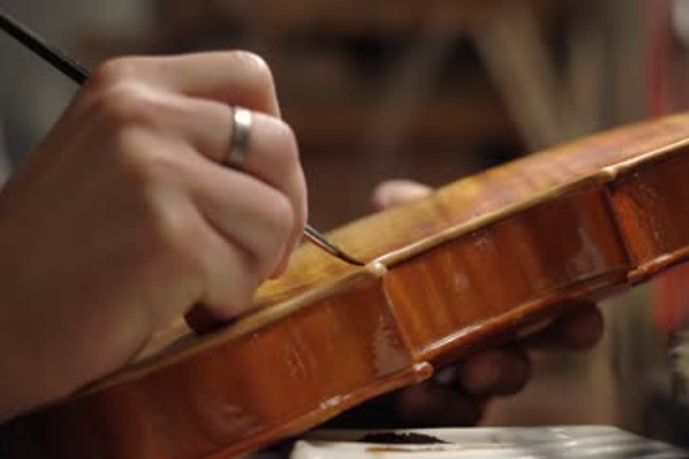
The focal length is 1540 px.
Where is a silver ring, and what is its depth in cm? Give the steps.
Location: (240, 137)
Endpoints: (234, 167), (243, 109)
Apparent size = sqrt((243 - 234)^2 + (167 - 109)^2) = 59 px
Physical size: about 1.9 cm
Depth = focal length * physical size / apparent size = 1540 * 1.9 / 59 = 49.6 cm
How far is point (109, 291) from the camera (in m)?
0.474
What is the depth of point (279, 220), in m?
0.492
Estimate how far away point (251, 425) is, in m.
0.491
